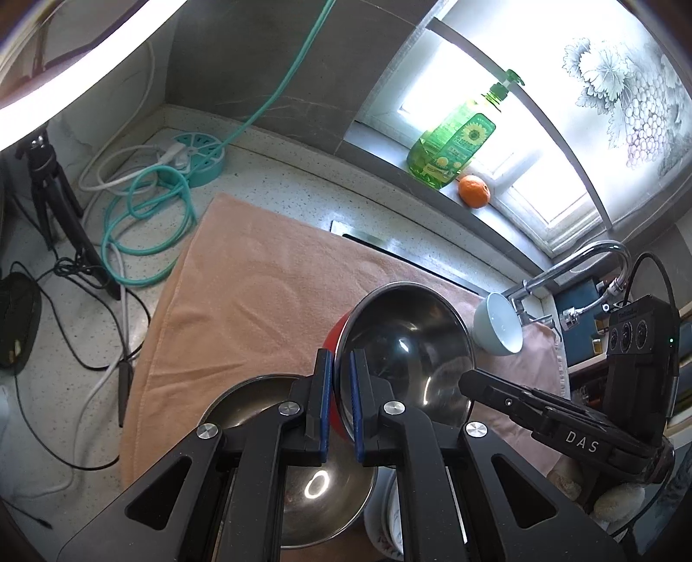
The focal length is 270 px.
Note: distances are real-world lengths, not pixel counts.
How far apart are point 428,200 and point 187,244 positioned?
44.1cm

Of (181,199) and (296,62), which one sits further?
(181,199)

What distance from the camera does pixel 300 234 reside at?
34.3 cm

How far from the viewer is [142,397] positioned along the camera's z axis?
0.582 feet

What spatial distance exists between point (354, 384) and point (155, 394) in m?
0.208

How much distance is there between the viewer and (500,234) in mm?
543

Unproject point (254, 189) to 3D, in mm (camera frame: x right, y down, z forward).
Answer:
(-139, -158, 389)

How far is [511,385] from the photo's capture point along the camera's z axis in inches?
5.41

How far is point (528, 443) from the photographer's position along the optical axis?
365 mm

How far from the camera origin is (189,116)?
1.156ft

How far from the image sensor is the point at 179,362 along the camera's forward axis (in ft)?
0.689

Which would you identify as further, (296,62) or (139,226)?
(139,226)

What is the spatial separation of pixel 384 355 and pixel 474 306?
35.1 cm

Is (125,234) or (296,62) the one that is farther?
(125,234)

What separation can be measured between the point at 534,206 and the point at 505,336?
1.734 feet

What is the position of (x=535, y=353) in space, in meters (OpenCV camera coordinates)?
(0.448, 0.153, 0.481)

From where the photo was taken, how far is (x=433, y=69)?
36.3 centimetres
